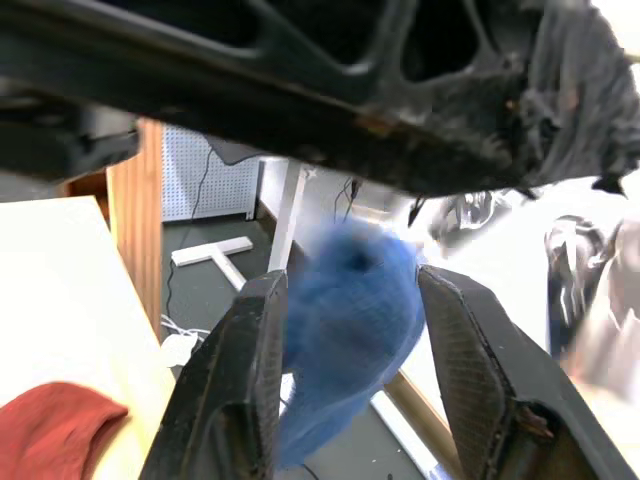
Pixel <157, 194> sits 15.7 inches from the camera.
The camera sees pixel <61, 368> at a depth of 10.4 inches.
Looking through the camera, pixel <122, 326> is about 12.1 inches away.
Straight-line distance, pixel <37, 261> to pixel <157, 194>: 4.8 inches.
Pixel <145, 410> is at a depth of 10.0 inches.
